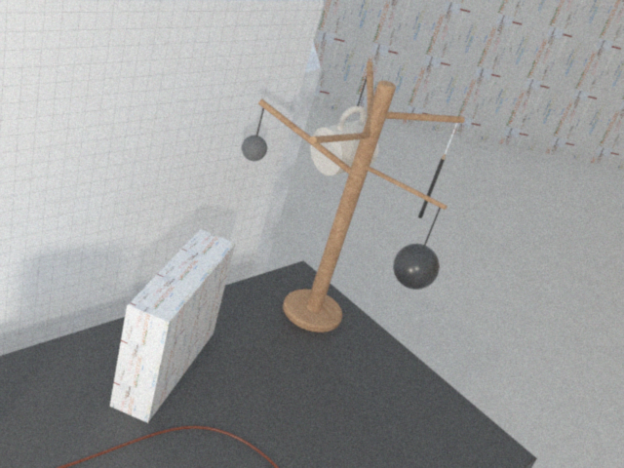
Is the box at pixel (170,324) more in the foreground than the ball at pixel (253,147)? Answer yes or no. yes
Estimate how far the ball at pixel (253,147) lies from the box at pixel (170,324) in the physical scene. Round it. The ball at pixel (253,147) lies at a distance from the box at pixel (170,324) of about 0.3 metres.
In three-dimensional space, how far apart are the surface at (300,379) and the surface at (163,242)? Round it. The surface at (163,242) lies at a distance from the surface at (300,379) of about 0.4 metres.
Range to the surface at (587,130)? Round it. The camera is separated from the surface at (587,130) by 4.1 metres.
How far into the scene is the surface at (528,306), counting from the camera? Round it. From where the picture was taken, the surface at (528,306) is about 2.8 metres away.
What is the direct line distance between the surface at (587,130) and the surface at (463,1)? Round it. The surface at (463,1) lies at a distance from the surface at (587,130) of about 1.0 metres.
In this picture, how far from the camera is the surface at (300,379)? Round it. The range from the camera to the surface at (300,379) is 1.2 metres.
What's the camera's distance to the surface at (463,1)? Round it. From where the picture was taken, the surface at (463,1) is about 3.7 metres away.
